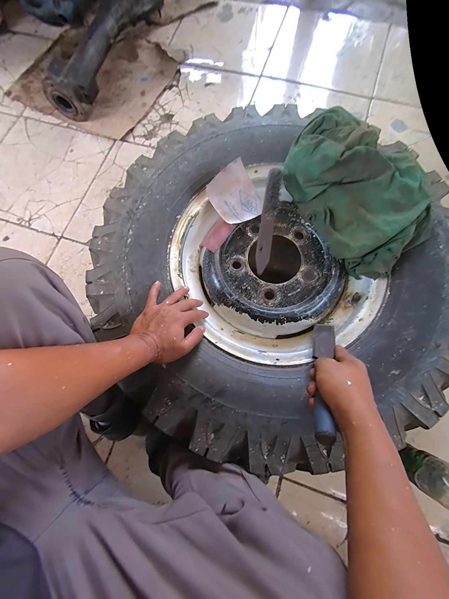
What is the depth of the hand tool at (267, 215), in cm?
49.3
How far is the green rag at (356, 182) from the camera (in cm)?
46.6
